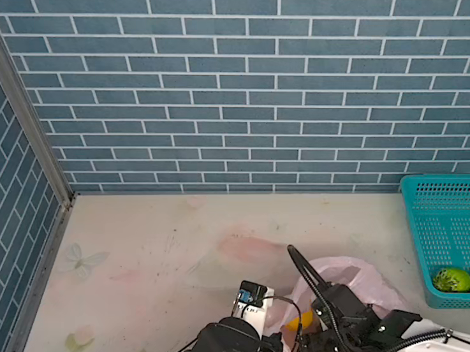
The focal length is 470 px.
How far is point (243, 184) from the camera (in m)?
1.270
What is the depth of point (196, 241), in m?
1.151
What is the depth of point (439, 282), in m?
1.010
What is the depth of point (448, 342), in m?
0.572
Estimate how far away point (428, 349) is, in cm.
58.1
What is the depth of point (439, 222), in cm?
118.8
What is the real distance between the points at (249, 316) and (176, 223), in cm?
58.3
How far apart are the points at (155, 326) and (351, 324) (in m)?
0.481
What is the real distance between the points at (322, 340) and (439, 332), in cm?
24.4
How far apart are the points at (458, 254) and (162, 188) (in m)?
0.777
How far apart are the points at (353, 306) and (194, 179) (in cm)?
69.6
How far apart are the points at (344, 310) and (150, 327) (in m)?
0.485
